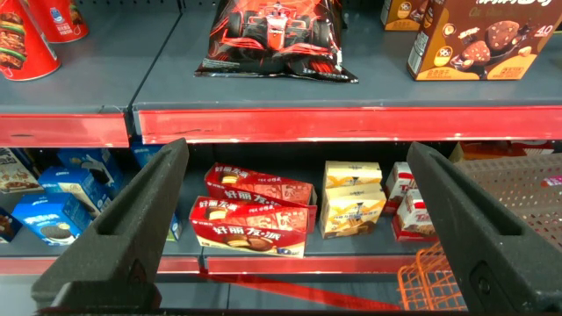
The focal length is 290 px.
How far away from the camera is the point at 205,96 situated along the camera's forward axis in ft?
1.174

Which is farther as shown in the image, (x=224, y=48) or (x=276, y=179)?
(x=276, y=179)

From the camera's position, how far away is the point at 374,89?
14.98 inches

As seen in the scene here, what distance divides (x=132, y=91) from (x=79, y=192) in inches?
15.44

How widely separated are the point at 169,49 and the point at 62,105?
171mm

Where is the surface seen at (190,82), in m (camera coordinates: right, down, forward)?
(-0.121, -0.101, 0.380)

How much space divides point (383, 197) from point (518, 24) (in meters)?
0.402

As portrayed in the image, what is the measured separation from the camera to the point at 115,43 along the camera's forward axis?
0.448 meters

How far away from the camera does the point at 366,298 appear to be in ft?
2.513

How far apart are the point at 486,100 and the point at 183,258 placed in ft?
2.128

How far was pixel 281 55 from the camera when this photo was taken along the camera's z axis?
0.354 m

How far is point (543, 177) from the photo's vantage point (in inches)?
18.45

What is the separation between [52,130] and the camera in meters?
0.346

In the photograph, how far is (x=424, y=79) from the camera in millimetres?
390

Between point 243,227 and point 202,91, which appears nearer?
point 202,91

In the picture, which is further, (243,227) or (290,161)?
(290,161)

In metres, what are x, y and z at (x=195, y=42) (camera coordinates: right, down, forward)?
(-0.137, -0.185, 0.456)
